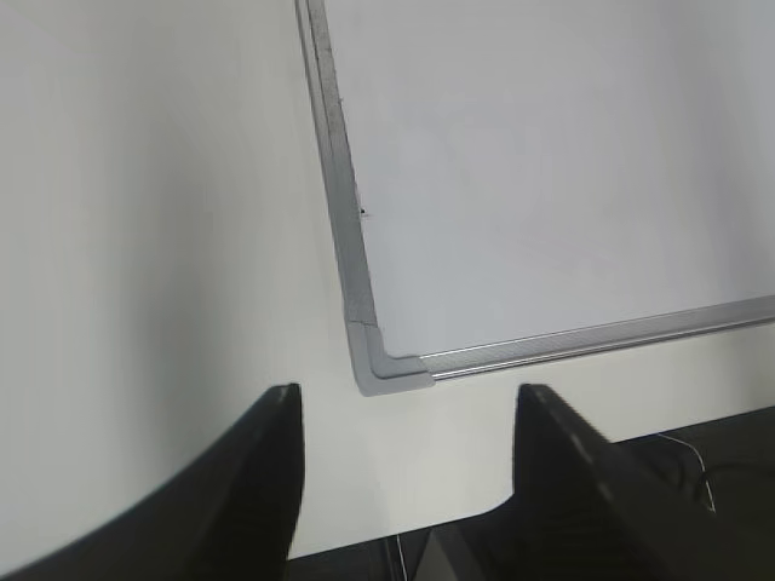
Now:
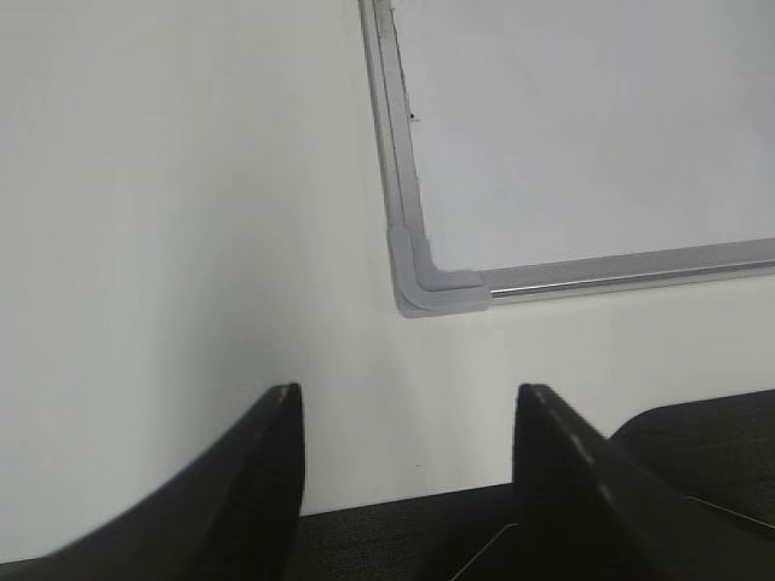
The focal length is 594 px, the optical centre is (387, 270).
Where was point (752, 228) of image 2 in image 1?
[645, 307]
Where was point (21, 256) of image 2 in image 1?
[22, 359]
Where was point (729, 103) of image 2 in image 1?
[636, 191]
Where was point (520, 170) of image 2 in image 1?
[457, 261]
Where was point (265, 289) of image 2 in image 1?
[243, 378]
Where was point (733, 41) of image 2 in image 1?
[644, 129]
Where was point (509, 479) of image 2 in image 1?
[448, 522]
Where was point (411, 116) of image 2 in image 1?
[361, 212]
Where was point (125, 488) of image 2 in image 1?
hidden
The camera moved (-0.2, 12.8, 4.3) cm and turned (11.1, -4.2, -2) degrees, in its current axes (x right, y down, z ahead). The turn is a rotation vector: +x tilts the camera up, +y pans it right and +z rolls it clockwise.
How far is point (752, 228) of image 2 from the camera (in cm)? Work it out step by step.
Match in image 1: (645, 307)
Lens distortion: small
Without the rotation = (645, 307) rotated by (-11.1, 4.2, 2) degrees = (705, 440)
Parallax in y = 440 - 228 = 212 px
Pixels from centre = 440 - 270 = 170 px
Depth = (focal length · move down - pixels from centre · move ahead) / parallax = (594 · 12.8 - 170 · 4.3) / 212 = (7603.2 - 731) / 212 = 6872.2 / 212 = 32.4 cm
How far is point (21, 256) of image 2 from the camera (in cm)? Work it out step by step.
Match in image 1: (22, 359)
Lens distortion: small
Without the rotation = (22, 359) rotated by (-11.1, 4.2, 2) degrees = (60, 463)
Parallax in y = 463 - 256 = 207 px
Pixels from centre = 463 - 270 = 193 px
Depth = (focal length · move down - pixels from centre · move ahead) / parallax = (594 · 12.8 - 193 · 4.3) / 207 = (7603.2 - 829.9) / 207 = 6773.3 / 207 = 32.7 cm
